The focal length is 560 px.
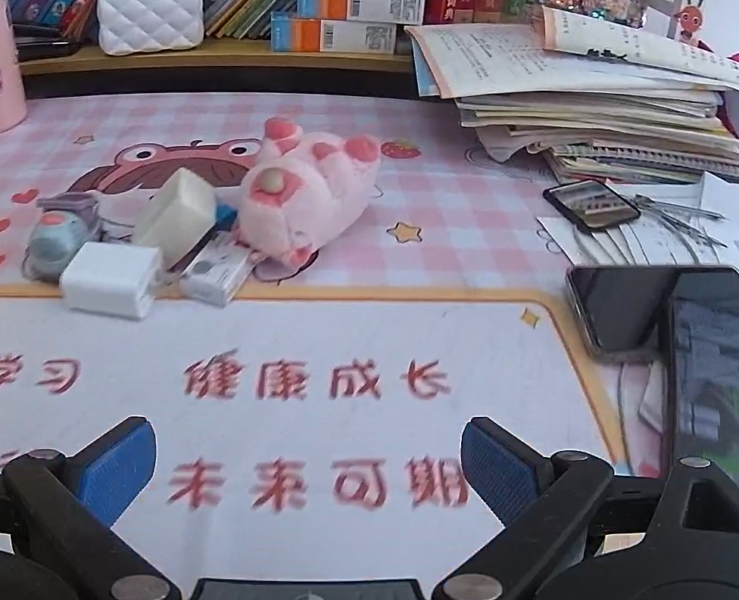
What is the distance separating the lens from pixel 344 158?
1.126 ft

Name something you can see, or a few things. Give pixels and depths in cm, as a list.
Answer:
- pig [306, 200]: 32.6 cm

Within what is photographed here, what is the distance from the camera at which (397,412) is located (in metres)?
0.282

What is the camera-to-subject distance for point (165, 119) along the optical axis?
527mm

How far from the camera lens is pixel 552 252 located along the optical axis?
408mm

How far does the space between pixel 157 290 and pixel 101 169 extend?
0.605ft

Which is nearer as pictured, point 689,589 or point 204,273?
point 689,589

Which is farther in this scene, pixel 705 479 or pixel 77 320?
pixel 77 320

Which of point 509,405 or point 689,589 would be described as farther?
point 509,405

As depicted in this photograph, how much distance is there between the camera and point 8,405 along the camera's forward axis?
0.817 ft

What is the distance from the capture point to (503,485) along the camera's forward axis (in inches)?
4.32

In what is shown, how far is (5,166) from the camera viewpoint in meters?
0.439

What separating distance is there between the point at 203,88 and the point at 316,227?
1.267ft

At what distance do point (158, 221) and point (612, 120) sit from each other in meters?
0.385

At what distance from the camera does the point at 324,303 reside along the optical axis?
340 millimetres

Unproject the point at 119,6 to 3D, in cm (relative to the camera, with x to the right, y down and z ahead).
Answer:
(-27.7, -33.7, 53.5)

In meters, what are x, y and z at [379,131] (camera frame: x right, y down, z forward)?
(0.012, -0.166, 0.540)

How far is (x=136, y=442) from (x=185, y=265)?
0.821 feet
